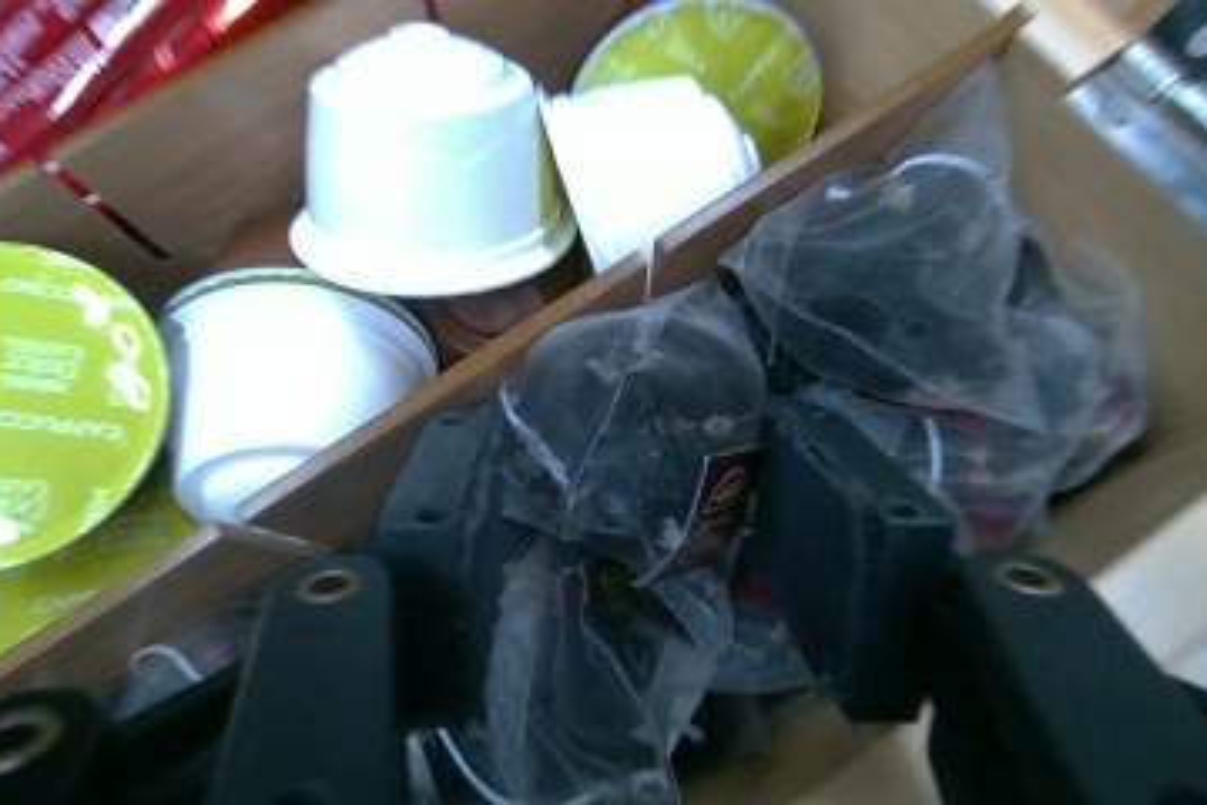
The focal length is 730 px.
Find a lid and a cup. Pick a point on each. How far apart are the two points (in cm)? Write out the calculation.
Lid: pixel (15, 394), depth ≈ 11.1 cm
Cup: pixel (434, 219), depth ≈ 11.8 cm
Gap in the image plane ≈ 6.9 cm
Depth gap = 11.8 - 11.1 = 0.7 cm
Distance = √(gap in the image plane² + depth gap²) = √(6.9² + 0.7²) = 6.9 cm
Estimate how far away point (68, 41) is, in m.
0.139
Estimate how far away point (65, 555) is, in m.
0.124
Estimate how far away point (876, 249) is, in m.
0.104
